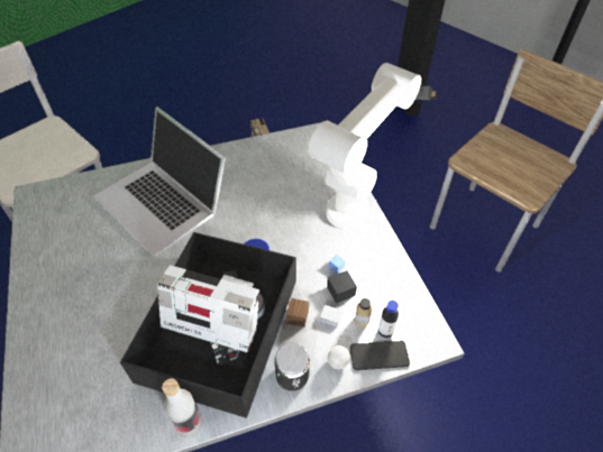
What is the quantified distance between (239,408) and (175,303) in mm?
283

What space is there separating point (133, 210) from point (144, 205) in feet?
0.121

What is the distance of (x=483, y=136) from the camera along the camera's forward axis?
7.647ft

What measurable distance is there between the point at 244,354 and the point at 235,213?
1.594 ft

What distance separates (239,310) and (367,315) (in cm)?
36.1

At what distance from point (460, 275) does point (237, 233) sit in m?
1.292

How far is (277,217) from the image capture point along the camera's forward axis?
5.222 ft

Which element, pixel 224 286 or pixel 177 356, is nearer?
pixel 224 286

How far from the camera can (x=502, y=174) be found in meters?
2.169

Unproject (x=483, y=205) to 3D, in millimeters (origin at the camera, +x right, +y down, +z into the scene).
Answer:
(978, -109, 2668)

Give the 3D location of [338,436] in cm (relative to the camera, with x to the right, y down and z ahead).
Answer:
(14.1, 80.1, 191.9)

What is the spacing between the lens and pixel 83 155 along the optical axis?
7.325 ft

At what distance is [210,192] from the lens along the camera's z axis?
61.18 inches

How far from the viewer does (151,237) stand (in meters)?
1.523

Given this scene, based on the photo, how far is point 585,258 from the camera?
245.0 centimetres

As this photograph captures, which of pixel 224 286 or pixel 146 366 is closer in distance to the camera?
pixel 224 286

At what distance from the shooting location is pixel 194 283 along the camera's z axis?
1153 mm

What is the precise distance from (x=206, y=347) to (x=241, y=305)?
0.858 feet

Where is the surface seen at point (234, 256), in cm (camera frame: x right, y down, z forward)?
(-19.2, 8.6, 142.4)

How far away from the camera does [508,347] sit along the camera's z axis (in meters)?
2.152
